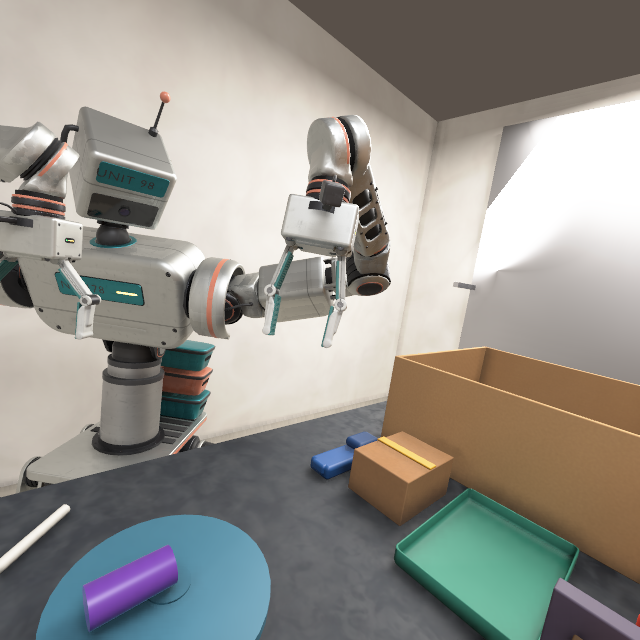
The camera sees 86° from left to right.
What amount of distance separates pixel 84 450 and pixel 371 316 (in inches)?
95.12

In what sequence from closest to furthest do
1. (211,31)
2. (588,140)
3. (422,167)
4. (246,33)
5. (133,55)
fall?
(133,55)
(211,31)
(246,33)
(588,140)
(422,167)

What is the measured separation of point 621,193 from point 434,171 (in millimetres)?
1438

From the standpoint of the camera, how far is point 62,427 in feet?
5.395

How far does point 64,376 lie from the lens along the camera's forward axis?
5.278ft

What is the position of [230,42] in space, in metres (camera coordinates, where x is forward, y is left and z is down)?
(1.808, 0.472, -1.462)

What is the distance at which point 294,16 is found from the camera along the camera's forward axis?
201.8 centimetres

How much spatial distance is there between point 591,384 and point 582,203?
1.877 metres

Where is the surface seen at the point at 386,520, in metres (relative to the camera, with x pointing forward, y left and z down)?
(0.581, -0.113, 0.339)

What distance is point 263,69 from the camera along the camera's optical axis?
6.418 feet

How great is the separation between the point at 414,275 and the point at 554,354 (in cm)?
134.6

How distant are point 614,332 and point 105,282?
2724mm

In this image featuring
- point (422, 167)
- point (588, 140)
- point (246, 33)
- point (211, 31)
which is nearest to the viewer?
point (211, 31)

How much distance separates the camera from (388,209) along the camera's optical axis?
2.934 meters

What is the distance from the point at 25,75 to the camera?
1.328 meters

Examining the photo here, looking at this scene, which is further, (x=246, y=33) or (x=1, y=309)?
(x=246, y=33)

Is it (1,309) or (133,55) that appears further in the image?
(133,55)

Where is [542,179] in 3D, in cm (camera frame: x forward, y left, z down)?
(245.6, -159.3, -100.6)

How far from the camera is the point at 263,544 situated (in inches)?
19.45

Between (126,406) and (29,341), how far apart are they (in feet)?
2.982

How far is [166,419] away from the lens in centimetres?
120.7

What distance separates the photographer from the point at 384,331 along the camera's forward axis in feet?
10.655

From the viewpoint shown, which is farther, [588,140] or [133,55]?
[588,140]
